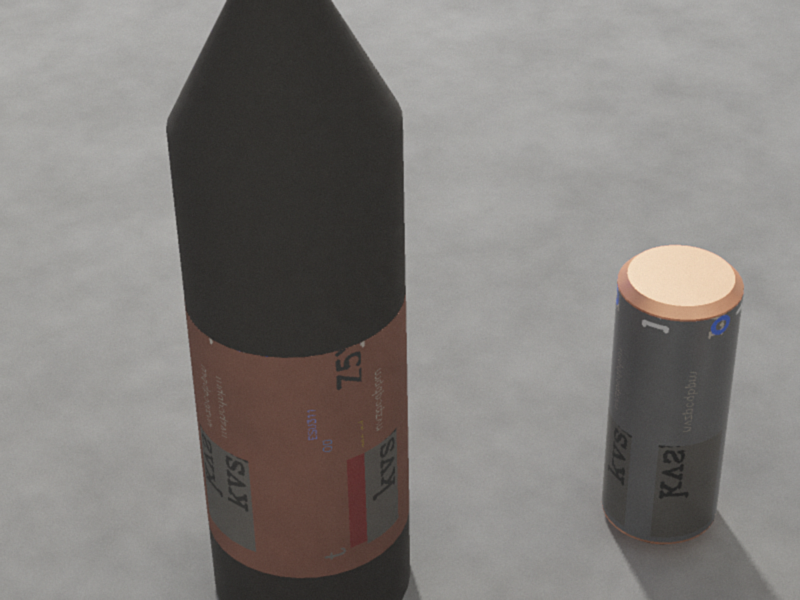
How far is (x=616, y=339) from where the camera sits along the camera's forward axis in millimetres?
735

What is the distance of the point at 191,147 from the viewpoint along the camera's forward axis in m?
0.611

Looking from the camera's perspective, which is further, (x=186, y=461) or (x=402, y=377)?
(x=186, y=461)

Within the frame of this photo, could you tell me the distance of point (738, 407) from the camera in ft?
2.824

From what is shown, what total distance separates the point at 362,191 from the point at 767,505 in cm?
29.6

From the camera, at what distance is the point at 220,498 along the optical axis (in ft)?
2.318

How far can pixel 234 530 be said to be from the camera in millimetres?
710

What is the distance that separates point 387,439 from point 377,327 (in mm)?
59

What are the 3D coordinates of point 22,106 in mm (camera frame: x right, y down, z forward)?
(-249, -128, 1127)

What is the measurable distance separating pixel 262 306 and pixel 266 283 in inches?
0.42

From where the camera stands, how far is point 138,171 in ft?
3.468

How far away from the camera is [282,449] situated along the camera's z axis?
26.41 inches

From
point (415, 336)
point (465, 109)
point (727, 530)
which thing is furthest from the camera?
point (465, 109)

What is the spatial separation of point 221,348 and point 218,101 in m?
0.102

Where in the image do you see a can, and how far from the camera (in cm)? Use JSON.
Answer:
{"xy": [670, 392], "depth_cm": 72.5}

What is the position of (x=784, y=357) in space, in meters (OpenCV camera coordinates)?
(0.201, 0.030, 0.894)

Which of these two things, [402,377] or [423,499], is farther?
[423,499]

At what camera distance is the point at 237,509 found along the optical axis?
70.0 centimetres
